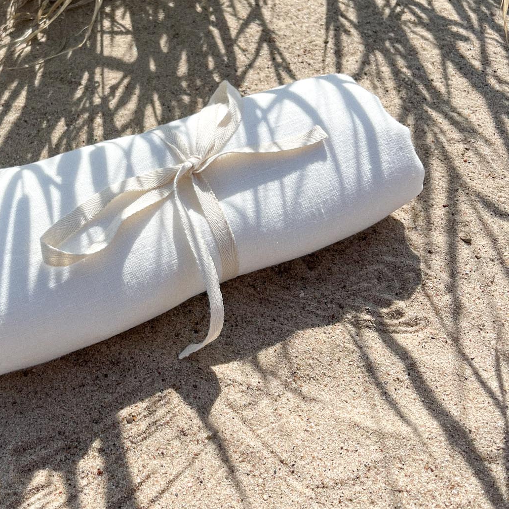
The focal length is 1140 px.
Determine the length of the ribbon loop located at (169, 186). 0.179 m.
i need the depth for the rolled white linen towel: 0.668 m or so.
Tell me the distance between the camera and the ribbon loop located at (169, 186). Roughly 0.678 m from the viewpoint.
